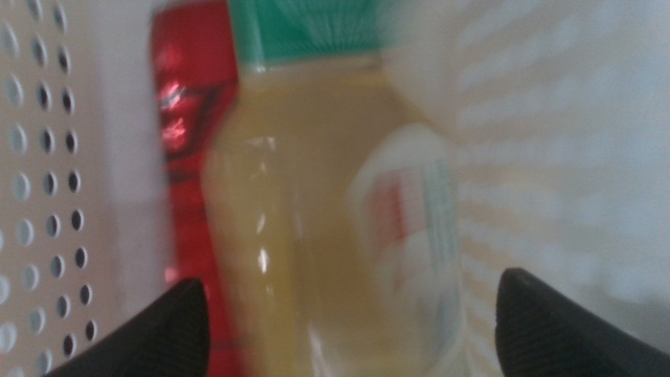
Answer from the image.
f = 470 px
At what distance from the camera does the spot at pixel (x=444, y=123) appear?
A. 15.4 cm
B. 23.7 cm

B.

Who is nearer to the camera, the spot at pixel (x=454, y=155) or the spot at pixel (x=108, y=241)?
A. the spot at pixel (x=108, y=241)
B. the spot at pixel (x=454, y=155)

A.

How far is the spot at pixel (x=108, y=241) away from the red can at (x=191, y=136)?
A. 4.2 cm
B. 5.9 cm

B.

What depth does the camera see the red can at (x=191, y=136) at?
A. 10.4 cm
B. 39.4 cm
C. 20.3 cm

C.

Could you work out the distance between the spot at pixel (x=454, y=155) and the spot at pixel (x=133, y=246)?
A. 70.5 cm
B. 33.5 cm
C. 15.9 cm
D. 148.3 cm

C.

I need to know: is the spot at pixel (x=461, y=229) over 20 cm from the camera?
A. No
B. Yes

B.

